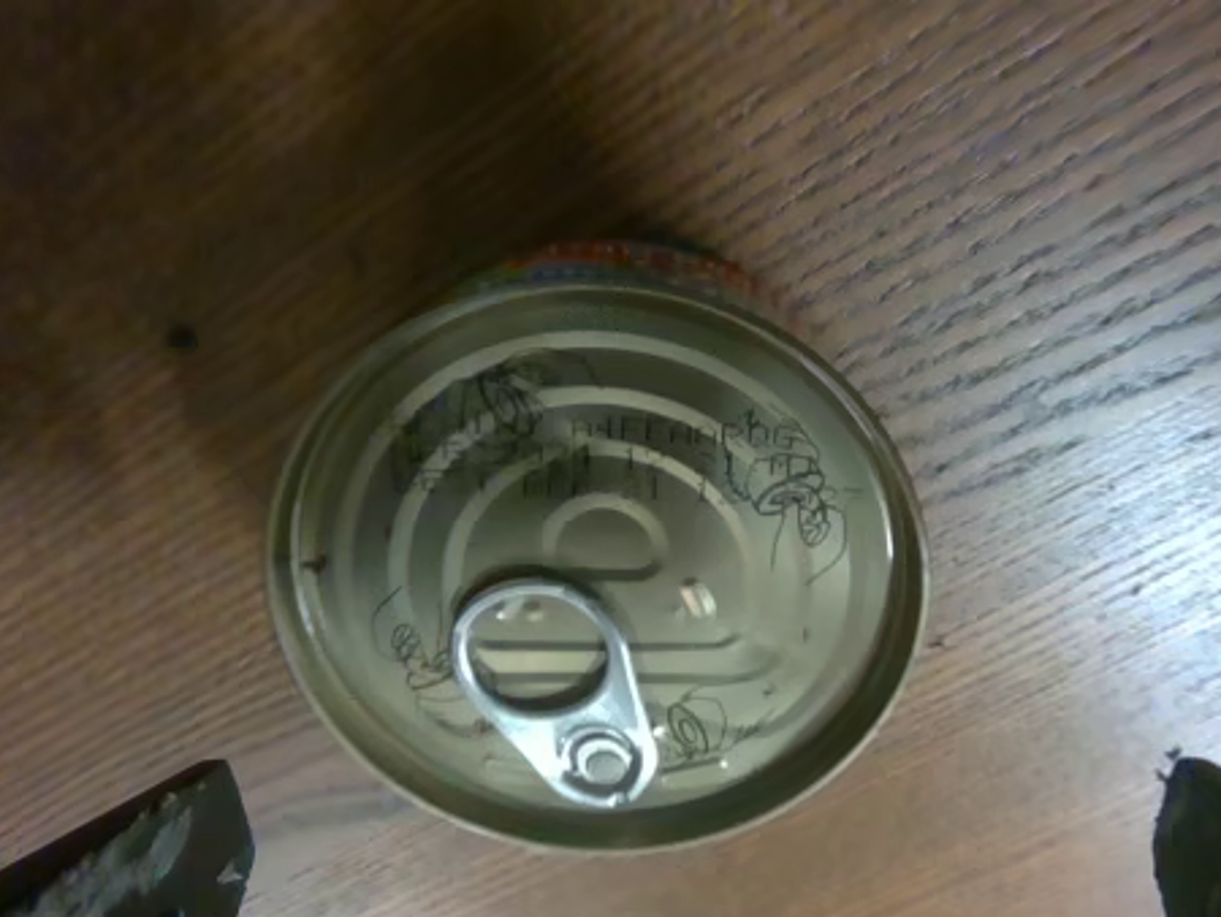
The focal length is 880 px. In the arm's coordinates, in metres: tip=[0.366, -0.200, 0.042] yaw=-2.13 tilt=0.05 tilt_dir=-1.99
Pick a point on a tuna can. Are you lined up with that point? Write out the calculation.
Tuna can: at (598, 560)
Going straight down, the gripper lands at: (700, 700)
Gap right in the picture ≈ -0.011 m
Gap up in the picture ≈ 0.020 m
Picture right, in the arm's axes = (cos(yaw), sin(yaw)) = (cos(-2.13), sin(-2.13)) = (-0.531, -0.848)
Picture up, in the arm's axes = (-sin(yaw), cos(yaw)) = (0.848, -0.531)
Move = gap right × picture right + gap up × picture up = -0.011 × (-0.531, -0.848) + 0.020 × (0.848, -0.531) = (0.023, -0.001) m
Goal = tip + move = (0.366, -0.200) + (0.023, -0.001) = (0.389, -0.201) m
Length of the move = √(0.023² + (-0.001)²) = 0.023 m
Lined up (within 0.02 m)? 0.023 ≥ 0.02, so no
